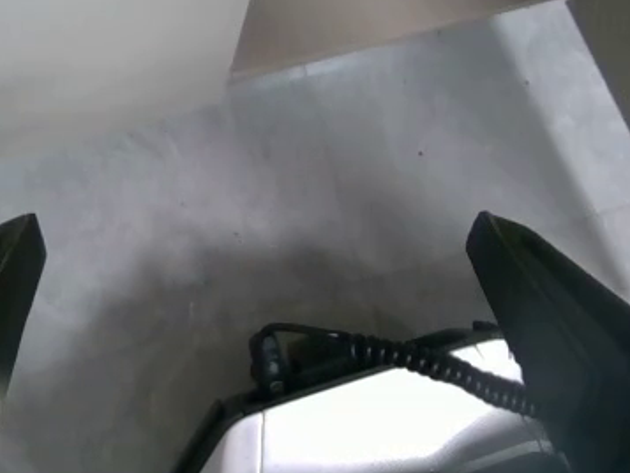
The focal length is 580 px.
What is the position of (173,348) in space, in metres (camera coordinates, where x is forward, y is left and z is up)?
(0.645, 0.164, -0.130)

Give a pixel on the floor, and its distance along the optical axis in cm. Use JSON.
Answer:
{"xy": [182, 216], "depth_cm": 65.1}

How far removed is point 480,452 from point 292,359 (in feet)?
0.55

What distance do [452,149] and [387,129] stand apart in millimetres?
83

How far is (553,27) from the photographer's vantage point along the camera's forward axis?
76.5cm

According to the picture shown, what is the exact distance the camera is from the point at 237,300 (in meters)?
0.66

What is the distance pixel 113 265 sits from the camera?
630 millimetres

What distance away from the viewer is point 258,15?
1.808ft

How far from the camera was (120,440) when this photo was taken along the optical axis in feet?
2.06

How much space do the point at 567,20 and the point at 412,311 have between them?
15.94 inches

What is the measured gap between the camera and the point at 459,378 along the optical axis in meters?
0.46

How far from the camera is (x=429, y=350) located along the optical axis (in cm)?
46.1

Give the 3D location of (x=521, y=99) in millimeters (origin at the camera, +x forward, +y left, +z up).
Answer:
(752, -245, 165)

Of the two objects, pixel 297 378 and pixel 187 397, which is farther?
pixel 187 397

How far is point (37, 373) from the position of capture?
605mm

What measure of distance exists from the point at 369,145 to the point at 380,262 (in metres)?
0.14

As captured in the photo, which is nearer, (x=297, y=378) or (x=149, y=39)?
(x=149, y=39)
